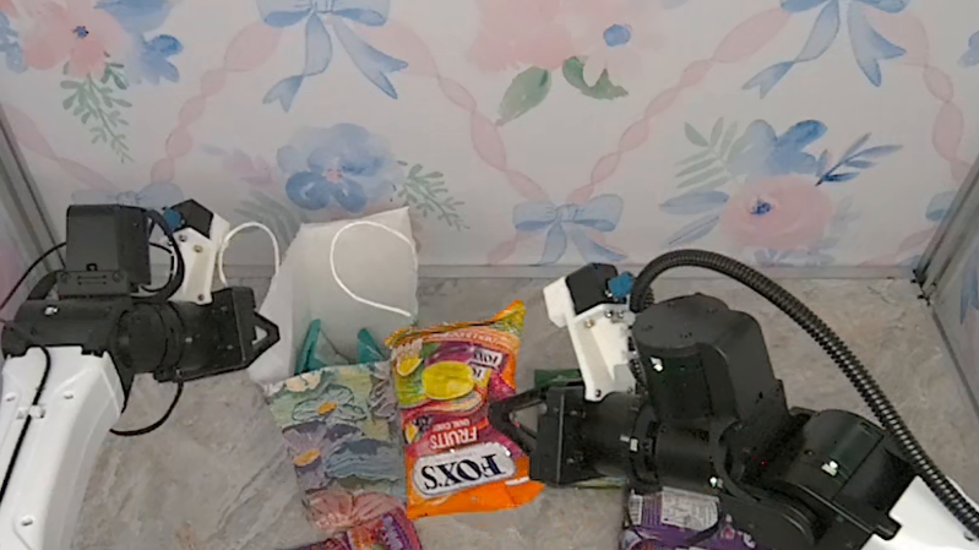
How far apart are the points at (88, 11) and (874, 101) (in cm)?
89.0
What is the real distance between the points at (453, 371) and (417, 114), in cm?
48.1
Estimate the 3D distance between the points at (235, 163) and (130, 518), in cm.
44.8
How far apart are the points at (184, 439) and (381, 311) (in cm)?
36.4
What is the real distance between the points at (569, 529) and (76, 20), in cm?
76.7
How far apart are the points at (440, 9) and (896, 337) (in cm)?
70.2
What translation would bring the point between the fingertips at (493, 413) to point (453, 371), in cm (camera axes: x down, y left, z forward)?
-3.2, 3.0, 1.7
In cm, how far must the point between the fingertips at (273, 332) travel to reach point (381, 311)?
10.5
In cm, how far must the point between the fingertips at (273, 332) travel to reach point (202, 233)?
12.1
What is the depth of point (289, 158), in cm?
113.4
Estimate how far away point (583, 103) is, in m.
1.072
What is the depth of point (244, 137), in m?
1.113
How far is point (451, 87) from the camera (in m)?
1.067
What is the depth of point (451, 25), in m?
1.004
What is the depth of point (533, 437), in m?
0.673
